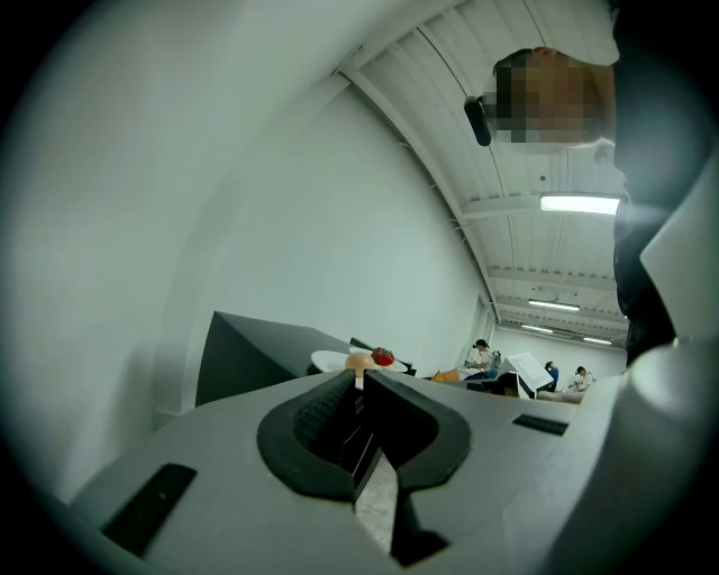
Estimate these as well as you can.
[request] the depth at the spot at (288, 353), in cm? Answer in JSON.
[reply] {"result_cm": 27}
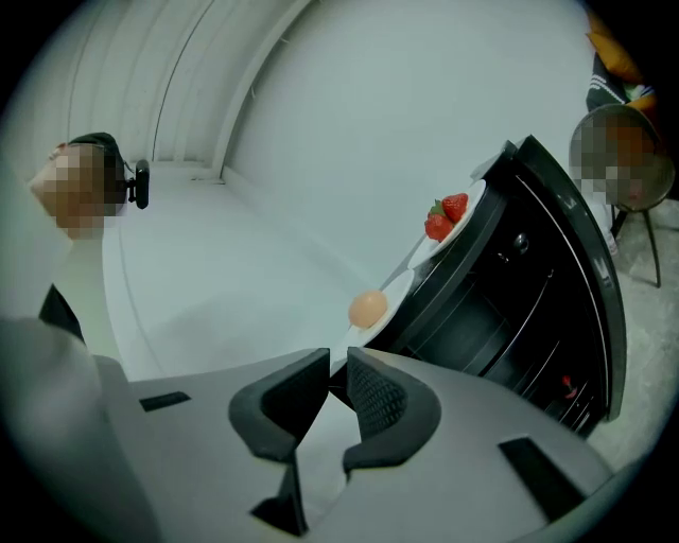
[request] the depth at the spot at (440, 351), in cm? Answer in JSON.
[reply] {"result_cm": 42}
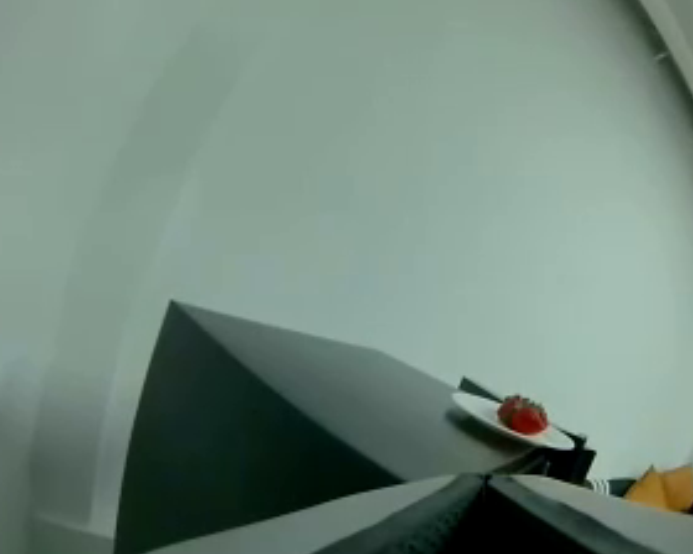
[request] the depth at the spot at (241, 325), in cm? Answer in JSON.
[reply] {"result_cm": 45}
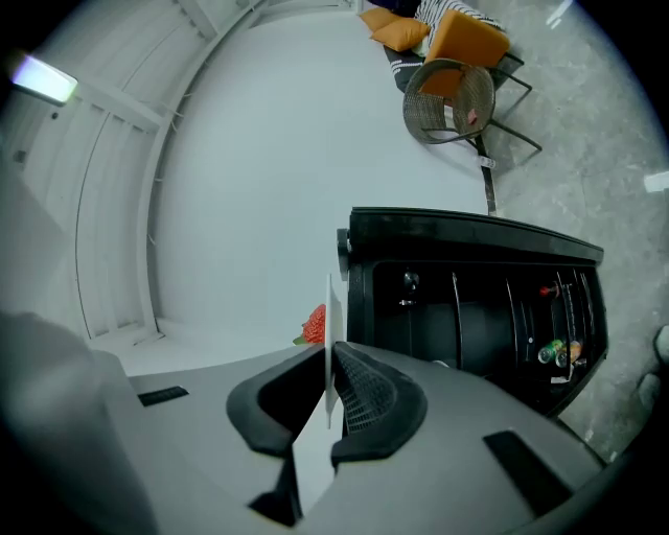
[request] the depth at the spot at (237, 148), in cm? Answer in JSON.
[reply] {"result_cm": 81}
